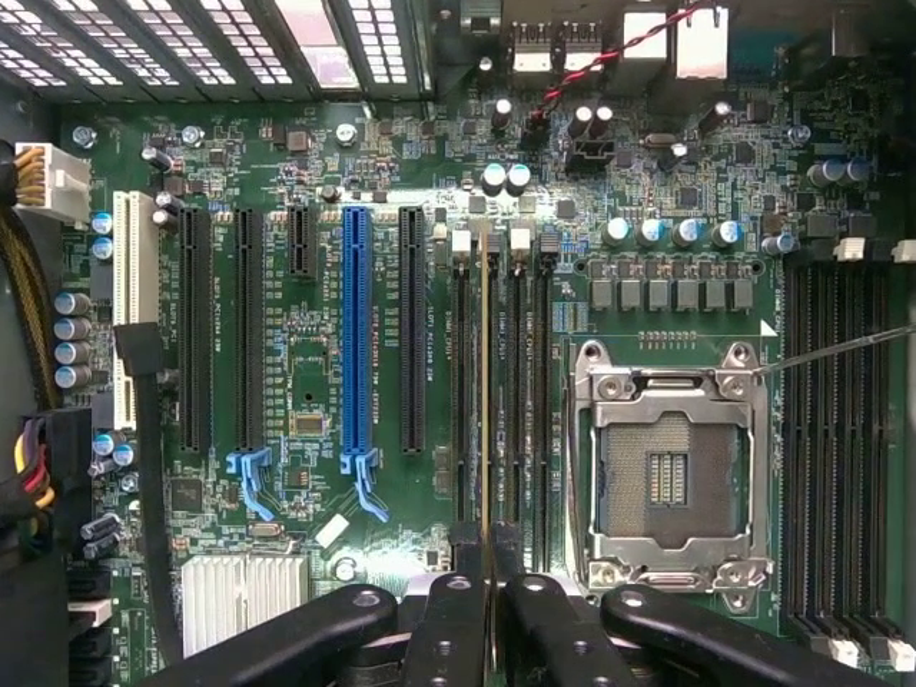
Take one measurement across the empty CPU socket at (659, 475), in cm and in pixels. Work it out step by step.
Real span ≈ 6.8 cm
Edge pixels: (589, 477), (767, 473)
Apparent span = √((767 − 589)² + (477 − 473)²) = 178 px
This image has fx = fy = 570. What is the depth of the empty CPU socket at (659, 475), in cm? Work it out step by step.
Depth = focal length × real span ÷ apparent span = 570 × 6.8 ÷ 178 = 21.8 cm
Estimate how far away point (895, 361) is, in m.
0.213
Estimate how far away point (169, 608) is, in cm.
21.2
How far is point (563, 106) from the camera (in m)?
0.213
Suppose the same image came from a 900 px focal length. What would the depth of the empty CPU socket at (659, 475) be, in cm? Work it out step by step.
Depth = focal length × real span ÷ apparent span = 900 × 6.8 ÷ 178 = 34.4 cm
